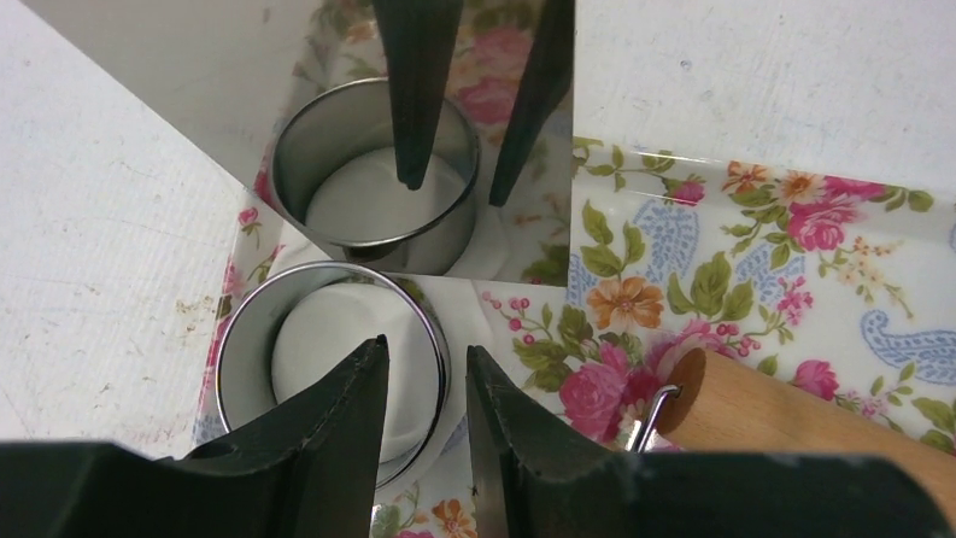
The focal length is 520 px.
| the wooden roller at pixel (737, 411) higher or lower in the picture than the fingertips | lower |
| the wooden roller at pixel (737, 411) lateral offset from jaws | right 0.089 m |
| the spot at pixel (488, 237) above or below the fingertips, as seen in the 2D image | above |
